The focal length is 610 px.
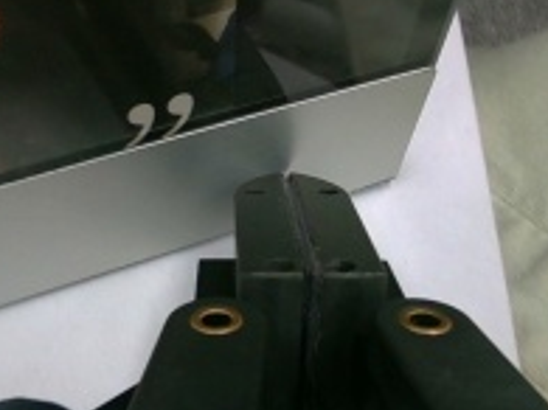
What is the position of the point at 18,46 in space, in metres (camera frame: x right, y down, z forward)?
(-0.030, -0.019, 0.071)

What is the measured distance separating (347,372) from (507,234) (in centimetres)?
11.5

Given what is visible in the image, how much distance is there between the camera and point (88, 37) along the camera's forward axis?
75mm

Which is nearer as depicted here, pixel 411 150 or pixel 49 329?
pixel 49 329

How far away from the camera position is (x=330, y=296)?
0.078 meters

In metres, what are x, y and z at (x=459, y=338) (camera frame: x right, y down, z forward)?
(0.021, 0.015, 0.070)

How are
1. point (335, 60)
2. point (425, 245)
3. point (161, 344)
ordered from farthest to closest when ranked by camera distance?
point (425, 245), point (335, 60), point (161, 344)

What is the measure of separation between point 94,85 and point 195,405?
45mm

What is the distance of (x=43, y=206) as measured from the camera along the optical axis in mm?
92

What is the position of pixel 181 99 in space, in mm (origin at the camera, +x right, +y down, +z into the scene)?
(-14, -15, 90)

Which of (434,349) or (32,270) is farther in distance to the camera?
(32,270)

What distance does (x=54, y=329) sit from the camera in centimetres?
10.4

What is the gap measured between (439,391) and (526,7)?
39.20 inches

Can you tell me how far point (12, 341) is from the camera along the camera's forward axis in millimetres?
102

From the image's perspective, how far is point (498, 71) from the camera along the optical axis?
0.218m

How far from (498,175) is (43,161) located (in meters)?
0.146

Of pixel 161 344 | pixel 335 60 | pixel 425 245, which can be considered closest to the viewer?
pixel 161 344

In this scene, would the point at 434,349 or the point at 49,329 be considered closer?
the point at 434,349

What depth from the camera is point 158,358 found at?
65 millimetres

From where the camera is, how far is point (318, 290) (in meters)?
0.077

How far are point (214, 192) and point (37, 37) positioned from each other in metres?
0.037

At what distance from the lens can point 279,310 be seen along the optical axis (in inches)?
3.12

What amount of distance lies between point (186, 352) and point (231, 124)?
42 millimetres
